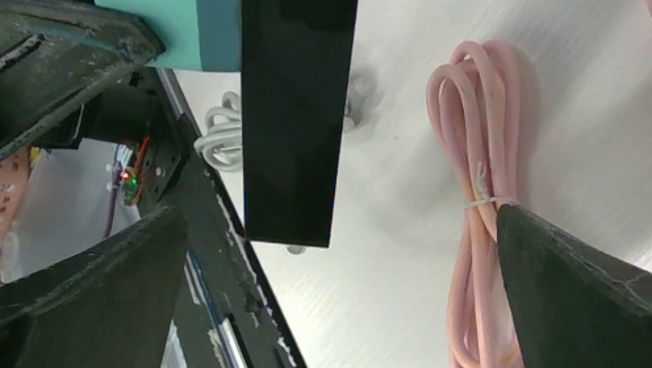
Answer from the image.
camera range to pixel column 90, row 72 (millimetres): 179
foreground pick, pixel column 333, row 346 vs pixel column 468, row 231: pixel column 468, row 231
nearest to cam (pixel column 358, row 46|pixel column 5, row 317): pixel column 5, row 317
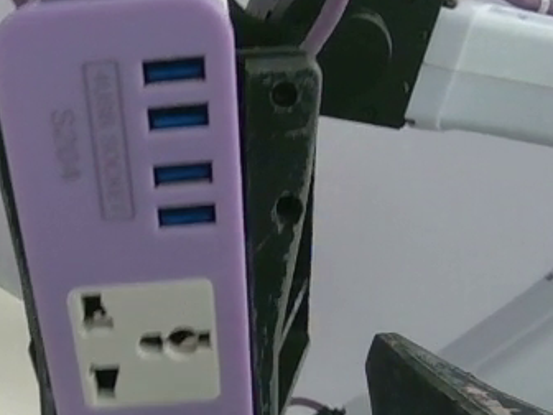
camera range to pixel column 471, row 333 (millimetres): 445
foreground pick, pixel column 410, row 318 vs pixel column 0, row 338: pixel column 0, row 338
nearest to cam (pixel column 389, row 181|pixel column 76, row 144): pixel column 76, row 144
